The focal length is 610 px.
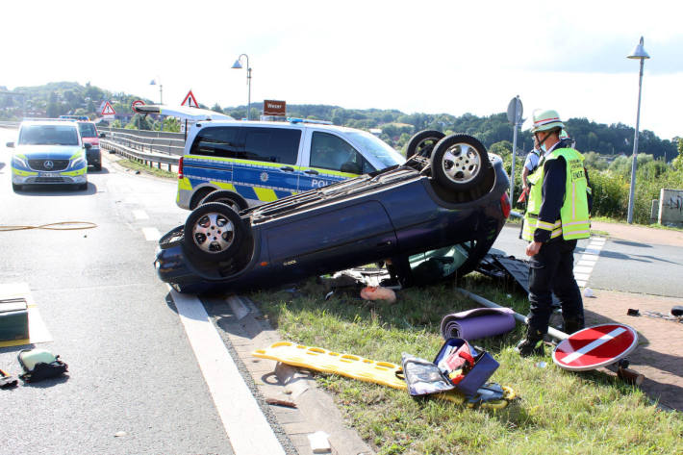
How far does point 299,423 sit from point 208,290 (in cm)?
303

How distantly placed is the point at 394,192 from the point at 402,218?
283 mm

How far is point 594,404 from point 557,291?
1442 mm

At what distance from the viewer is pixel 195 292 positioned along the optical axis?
6.63 meters

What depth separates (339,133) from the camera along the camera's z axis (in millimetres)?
9531

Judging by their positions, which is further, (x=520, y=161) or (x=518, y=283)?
(x=520, y=161)

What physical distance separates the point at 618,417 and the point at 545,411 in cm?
41

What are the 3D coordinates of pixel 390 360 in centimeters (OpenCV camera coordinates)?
(37, 100, 462)

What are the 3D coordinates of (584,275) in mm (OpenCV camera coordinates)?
(3528, 699, 8875)

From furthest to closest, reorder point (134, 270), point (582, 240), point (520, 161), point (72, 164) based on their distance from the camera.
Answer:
1. point (520, 161)
2. point (72, 164)
3. point (582, 240)
4. point (134, 270)

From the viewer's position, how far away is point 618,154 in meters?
43.7

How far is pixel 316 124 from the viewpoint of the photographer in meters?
10.1

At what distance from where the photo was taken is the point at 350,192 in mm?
6434

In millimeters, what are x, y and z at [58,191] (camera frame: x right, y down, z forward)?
(-8323, -1046, 17953)

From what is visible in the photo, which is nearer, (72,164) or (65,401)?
(65,401)

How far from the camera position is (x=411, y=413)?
3.73m

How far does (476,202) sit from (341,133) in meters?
3.82

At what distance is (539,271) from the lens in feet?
16.1

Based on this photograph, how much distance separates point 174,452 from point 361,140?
6.83 metres

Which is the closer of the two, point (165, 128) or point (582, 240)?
point (582, 240)

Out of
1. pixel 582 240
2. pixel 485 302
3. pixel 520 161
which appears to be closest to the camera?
pixel 485 302

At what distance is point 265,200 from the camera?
400 inches

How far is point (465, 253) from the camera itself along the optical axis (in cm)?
661
